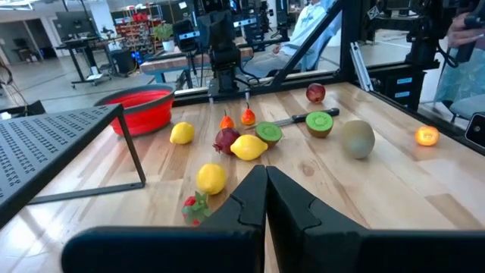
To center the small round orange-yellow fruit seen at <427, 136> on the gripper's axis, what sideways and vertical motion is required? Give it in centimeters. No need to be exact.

28 centimeters to the right; 7 centimeters down

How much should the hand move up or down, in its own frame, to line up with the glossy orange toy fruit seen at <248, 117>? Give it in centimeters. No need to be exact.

9 centimeters down

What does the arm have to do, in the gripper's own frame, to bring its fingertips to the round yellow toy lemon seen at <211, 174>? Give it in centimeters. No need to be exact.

6 centimeters to the left; 11 centimeters down; 21 centimeters forward

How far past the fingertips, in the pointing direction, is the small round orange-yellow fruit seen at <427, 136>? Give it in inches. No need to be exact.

11 inches

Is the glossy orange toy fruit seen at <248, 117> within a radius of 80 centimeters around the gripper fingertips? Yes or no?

yes

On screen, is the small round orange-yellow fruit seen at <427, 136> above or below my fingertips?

above

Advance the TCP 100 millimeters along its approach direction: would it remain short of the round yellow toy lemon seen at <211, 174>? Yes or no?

yes

